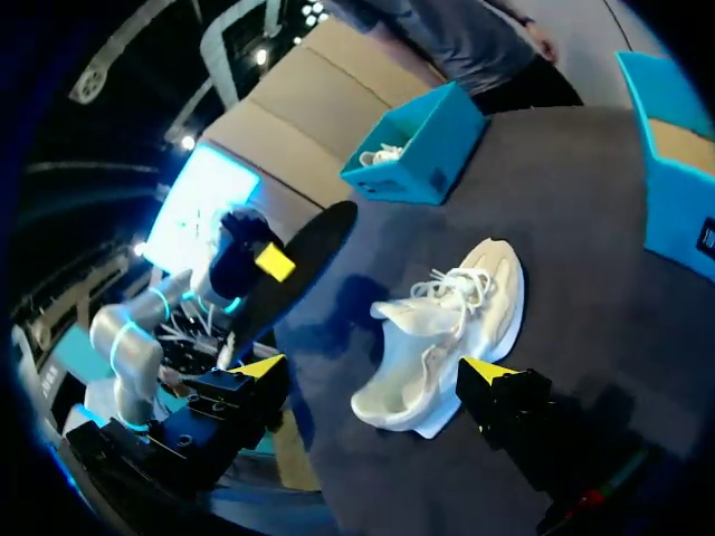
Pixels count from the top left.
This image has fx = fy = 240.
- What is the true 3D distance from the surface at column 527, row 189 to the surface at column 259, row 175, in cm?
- approx. 187.3 centimeters
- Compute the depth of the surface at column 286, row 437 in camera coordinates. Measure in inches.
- approx. 70.9 inches
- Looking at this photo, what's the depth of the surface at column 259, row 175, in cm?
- approx. 161.9 centimeters
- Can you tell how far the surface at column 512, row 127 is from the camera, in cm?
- approx. 39.4 centimeters
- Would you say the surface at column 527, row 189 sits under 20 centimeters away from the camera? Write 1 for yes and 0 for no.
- 0
